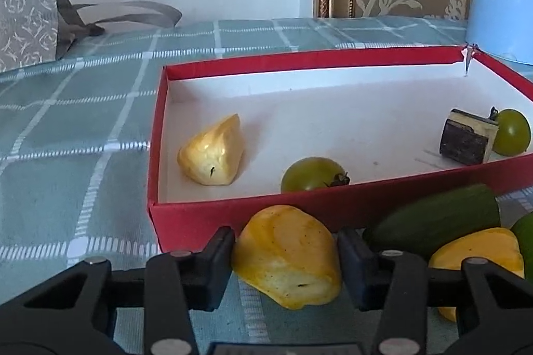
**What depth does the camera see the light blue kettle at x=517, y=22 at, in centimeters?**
47.6 centimeters

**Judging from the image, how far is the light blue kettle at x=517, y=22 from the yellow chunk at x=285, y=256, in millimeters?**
530 millimeters

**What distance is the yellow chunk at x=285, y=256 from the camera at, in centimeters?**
12.8 centimeters

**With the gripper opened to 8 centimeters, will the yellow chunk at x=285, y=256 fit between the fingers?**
yes

